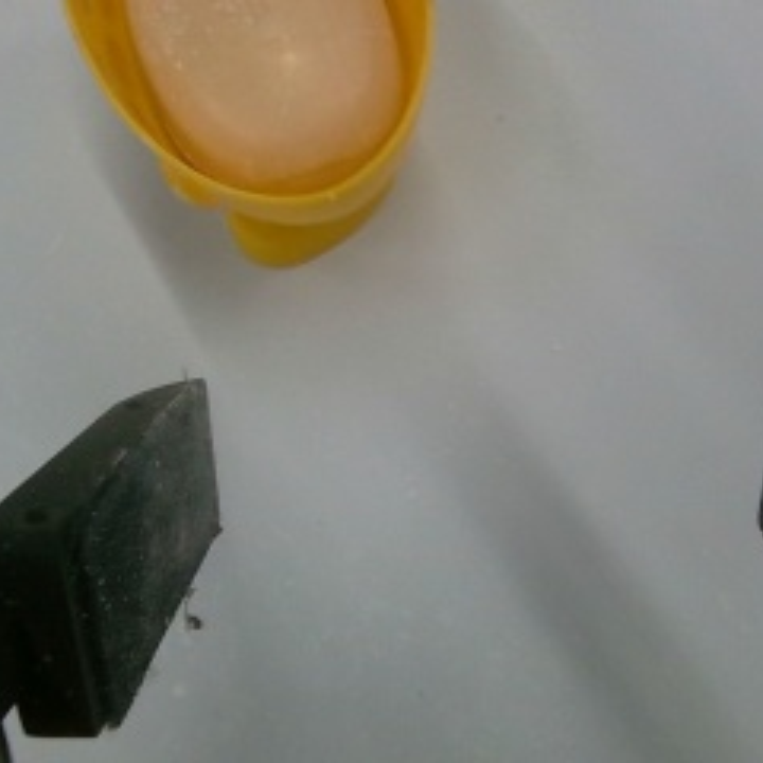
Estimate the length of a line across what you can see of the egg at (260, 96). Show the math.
Physical span ≈ 5.2 cm
Endpoints: (157, 96), (402, 96)
Span in pixels = 402 − 157 = 245 px
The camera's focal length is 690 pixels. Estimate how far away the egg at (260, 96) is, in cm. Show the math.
Depth = focal length × physical span / span in pixels = 690 × 5.2 / 245 = 14.6 cm
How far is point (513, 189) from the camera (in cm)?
18.7
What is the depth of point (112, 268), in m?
0.186
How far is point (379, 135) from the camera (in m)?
0.151
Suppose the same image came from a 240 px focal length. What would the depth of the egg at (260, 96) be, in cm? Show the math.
Depth = focal length × physical span / span in pixels = 240 × 5.2 / 245 = 5.1 cm
